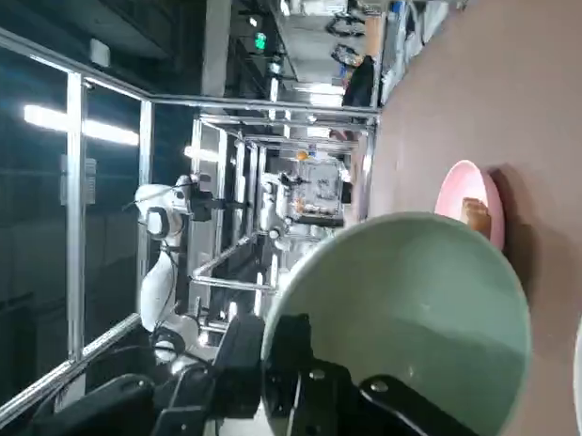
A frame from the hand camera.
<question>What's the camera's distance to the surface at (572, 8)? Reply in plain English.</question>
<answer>Estimated at 1.0 ft.</answer>
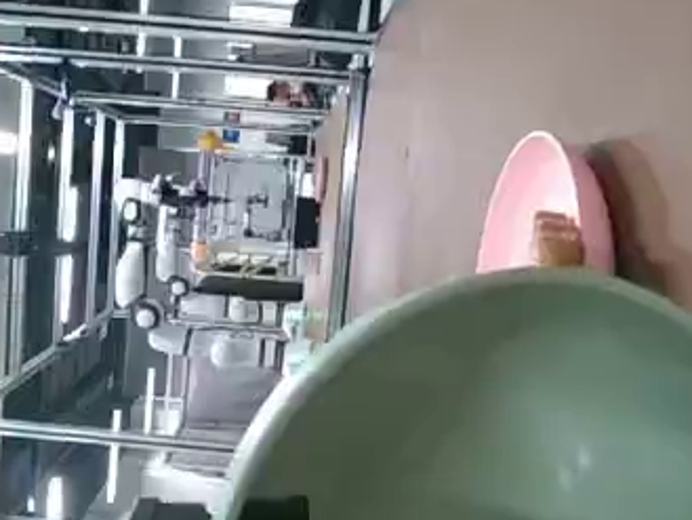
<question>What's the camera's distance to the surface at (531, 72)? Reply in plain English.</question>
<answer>Estimated at 1.9 ft.</answer>
